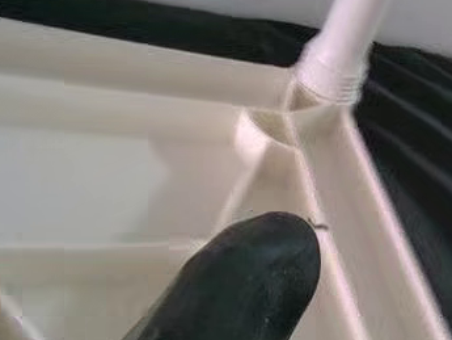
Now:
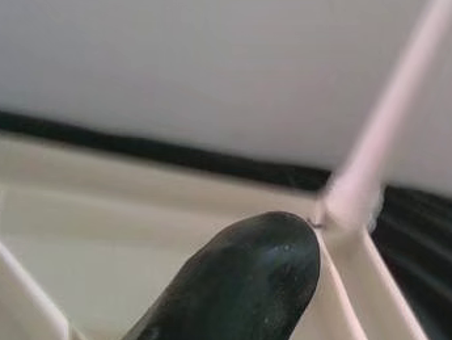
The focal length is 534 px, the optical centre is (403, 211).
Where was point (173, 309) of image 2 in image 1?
on the gripper
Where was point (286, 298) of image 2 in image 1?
on the gripper
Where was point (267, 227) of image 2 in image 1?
on the gripper
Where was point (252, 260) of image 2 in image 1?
on the gripper
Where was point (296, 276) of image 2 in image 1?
on the gripper
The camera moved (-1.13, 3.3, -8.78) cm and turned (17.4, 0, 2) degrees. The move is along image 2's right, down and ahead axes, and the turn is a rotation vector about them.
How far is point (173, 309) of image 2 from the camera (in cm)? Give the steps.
Match in image 1: it moves with the camera, so can't triangulate
Depth by eye ≈ 6.5 cm
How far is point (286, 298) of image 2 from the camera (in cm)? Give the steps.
Match in image 1: it moves with the camera, so can't triangulate
Depth by eye ≈ 8.2 cm
